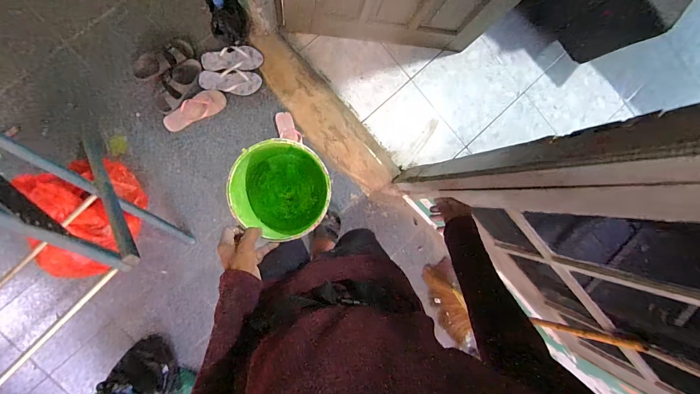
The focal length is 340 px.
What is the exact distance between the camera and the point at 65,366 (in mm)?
1359

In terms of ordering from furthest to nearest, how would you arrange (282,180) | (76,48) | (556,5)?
(556,5) → (76,48) → (282,180)

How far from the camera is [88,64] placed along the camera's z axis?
130.3 cm

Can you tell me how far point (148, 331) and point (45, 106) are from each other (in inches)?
38.67

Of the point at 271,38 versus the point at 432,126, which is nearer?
the point at 271,38

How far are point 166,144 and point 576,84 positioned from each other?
1.919 metres

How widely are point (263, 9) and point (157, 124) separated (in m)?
0.626

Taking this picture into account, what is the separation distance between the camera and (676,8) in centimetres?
133.1

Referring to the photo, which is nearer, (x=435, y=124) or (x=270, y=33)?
(x=270, y=33)

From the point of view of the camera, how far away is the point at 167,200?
54.88 inches

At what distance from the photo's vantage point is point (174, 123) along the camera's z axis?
1371 millimetres

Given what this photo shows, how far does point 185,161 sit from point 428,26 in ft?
3.785

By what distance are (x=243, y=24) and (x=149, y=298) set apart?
1191mm

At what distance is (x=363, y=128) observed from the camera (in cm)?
147.9

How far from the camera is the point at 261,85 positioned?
1.415 metres

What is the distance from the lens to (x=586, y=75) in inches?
65.45

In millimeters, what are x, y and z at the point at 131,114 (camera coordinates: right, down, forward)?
(-886, -334, 1358)

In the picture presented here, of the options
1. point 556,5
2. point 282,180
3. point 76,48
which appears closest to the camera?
point 282,180

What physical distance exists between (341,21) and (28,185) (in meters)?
1.250

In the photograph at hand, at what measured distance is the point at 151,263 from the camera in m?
1.377

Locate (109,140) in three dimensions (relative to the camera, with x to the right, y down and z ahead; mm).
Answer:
(-978, -229, 1363)

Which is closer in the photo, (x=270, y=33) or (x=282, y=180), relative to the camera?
(x=282, y=180)

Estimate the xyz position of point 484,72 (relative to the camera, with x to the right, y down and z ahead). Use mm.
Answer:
(643, -595, 1598)
